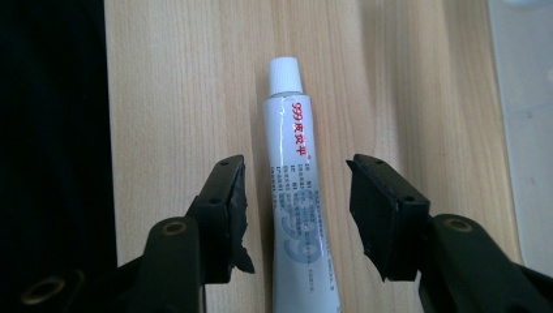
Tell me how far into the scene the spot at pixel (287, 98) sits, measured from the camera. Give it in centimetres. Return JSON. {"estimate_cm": 12.1}
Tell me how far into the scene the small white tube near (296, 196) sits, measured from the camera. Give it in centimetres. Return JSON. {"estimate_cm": 12.0}
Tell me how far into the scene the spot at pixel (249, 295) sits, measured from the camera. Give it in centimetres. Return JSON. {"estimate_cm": 13.3}
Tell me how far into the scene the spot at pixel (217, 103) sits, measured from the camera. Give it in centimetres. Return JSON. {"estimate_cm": 13.9}
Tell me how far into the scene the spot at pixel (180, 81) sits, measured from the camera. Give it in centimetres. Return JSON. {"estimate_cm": 13.9}
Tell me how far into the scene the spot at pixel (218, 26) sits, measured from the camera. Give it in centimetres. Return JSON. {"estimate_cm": 14.1}
